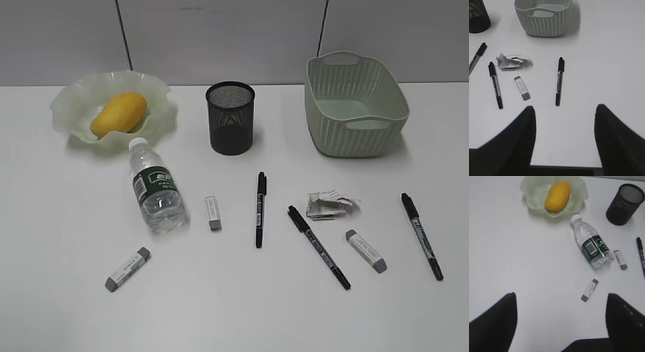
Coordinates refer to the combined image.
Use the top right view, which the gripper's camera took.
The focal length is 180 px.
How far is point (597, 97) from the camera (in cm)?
39.3
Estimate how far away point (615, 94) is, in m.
0.398
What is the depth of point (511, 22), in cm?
56.2
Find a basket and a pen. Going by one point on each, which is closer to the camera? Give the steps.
Basket: at (543, 20), depth: about 46.2 cm
Pen: at (559, 80), depth: about 41.1 cm
Depths: 41.1 < 46.2
Closer: pen
